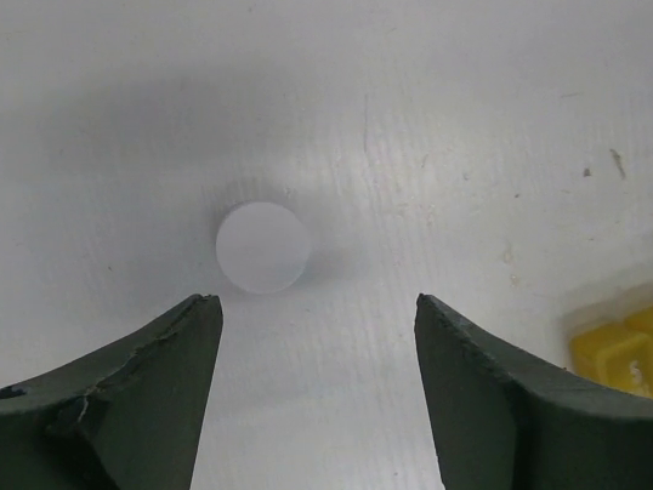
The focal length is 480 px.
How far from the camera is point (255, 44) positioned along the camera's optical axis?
0.20 m

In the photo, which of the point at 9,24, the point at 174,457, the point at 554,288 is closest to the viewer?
the point at 174,457

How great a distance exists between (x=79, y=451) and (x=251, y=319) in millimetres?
147

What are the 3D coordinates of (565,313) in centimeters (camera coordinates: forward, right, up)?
(23.3, 11.6, -3.3)

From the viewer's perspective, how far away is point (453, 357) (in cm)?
10.5

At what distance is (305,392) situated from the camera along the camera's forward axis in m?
0.22

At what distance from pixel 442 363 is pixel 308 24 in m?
0.15

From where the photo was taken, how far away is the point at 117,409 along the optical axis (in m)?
0.08

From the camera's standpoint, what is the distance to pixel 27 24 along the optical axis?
7.18 inches

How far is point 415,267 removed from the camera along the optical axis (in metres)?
0.22

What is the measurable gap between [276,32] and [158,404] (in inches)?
6.18

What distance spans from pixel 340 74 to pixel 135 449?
0.17m

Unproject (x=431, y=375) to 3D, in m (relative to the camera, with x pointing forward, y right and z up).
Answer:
(0.125, 0.027, -0.034)

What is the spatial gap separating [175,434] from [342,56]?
0.524 ft

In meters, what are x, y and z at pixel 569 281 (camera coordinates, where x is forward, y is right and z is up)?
(0.231, 0.117, -0.018)

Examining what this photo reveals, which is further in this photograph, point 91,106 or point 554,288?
point 554,288

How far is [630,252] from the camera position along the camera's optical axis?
0.765ft

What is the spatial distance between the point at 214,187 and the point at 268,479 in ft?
0.46

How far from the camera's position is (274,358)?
217 mm

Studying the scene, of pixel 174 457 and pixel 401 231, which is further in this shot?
pixel 401 231

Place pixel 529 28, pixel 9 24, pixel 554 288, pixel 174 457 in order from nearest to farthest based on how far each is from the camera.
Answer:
pixel 174 457 → pixel 9 24 → pixel 529 28 → pixel 554 288

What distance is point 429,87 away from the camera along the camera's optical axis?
0.21 m

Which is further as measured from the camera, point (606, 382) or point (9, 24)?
point (606, 382)
